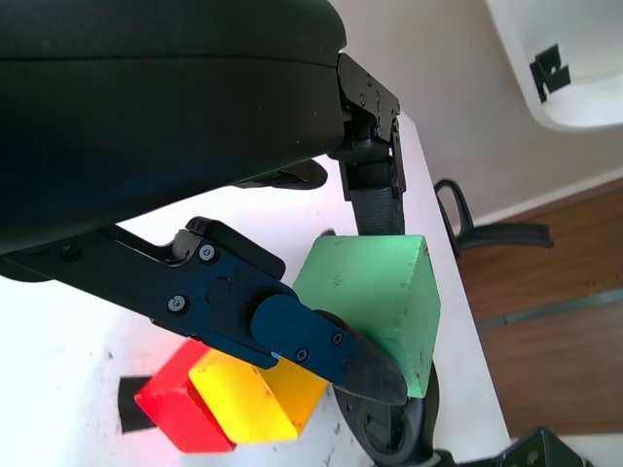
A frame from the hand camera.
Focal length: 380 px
> Between the spot at pixel 158,219 and the spot at pixel 54,408, which is at greater depth? Return JSON.
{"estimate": "spot at pixel 158,219"}
> Estimate the true distance between the spot at pixel 158,219 and the spot at pixel 124,412. Measure in millimeters. Return JSON.
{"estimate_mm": 115}
> the spot at pixel 27,378 or the spot at pixel 159,426 nearer to camera
Return JSON.
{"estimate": "spot at pixel 27,378"}
> How far from the camera would you say the spot at pixel 178,447 is in millimeters? Return JSON.
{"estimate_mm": 208}
> Length of the straight line joining the spot at pixel 27,378 and the spot at pixel 159,426 in millimeters? Return JSON.
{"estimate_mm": 69}
